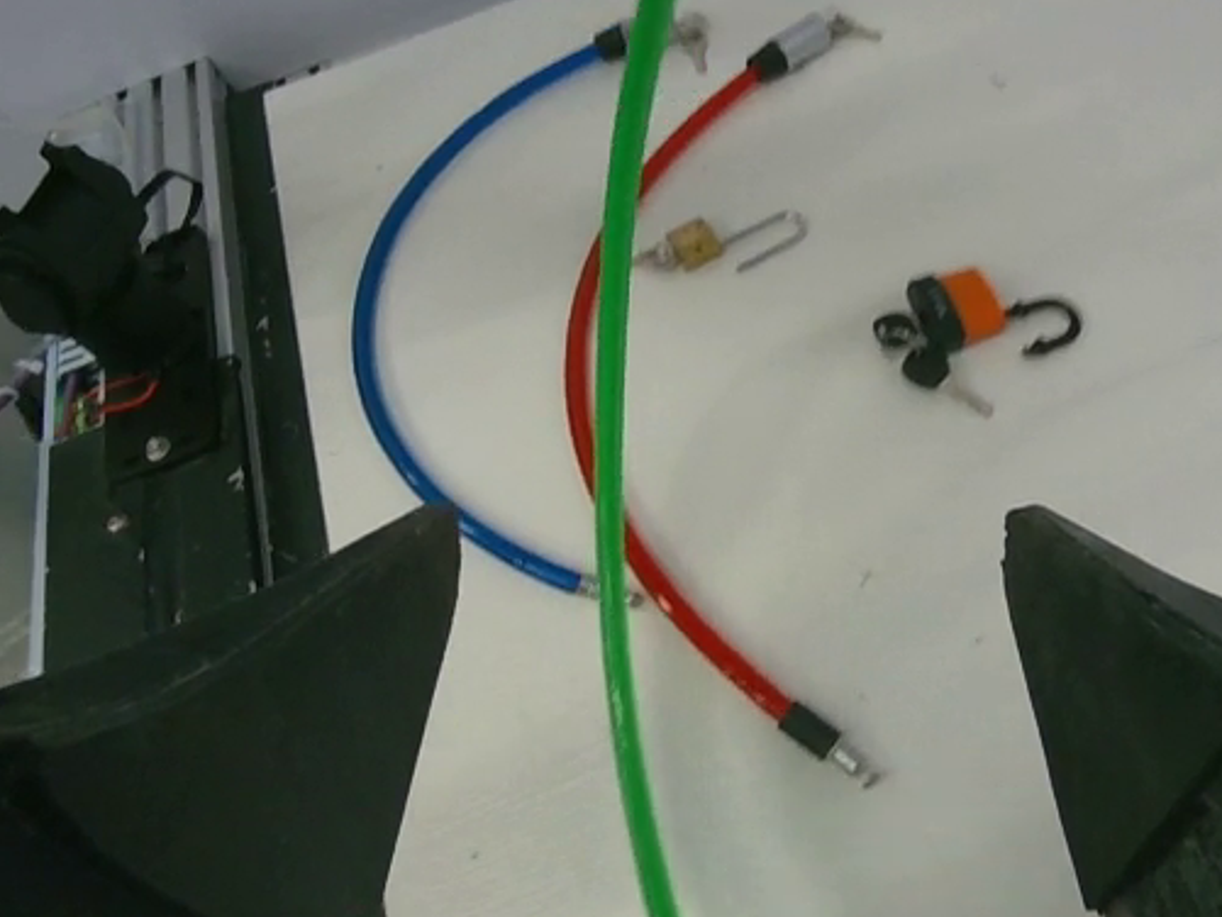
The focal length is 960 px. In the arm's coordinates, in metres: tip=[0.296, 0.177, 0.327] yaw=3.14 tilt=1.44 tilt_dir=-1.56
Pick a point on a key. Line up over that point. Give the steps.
Key: at (925, 367)
Spot straight below the gripper: (845, 837)
Offset right in the image ≈ 0.059 m
Offset up in the image ≈ 0.233 m
Image right, in the arm's axes = (cos(yaw), sin(yaw)) = (cos(3.14), sin(3.14)) = (-1.000, 0.002)
Image up, in the arm's axes = (-sin(yaw), cos(yaw)) = (-0.002, -1.000)
Move = offset right × image right + offset up × image up = 0.059 × (-1.000, 0.002) + 0.233 × (-0.002, -1.000) = (-0.059, -0.233) m
Target = tip + move = (0.296, 0.177) + (-0.059, -0.233) = (0.237, -0.056) m
Distance to move = √((-0.059)² + (-0.233)²) = 0.240 m
Lined up to begin with (within 0.02 m)? 0.240 ≥ 0.02, so no
